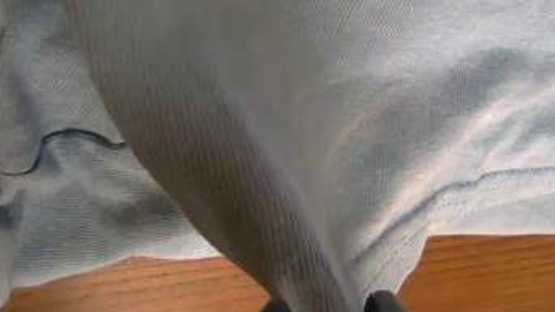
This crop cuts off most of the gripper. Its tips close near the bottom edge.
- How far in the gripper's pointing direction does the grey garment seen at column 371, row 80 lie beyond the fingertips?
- 4.2 centimetres
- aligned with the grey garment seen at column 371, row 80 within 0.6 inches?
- No
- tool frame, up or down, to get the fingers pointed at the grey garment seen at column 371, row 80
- Up
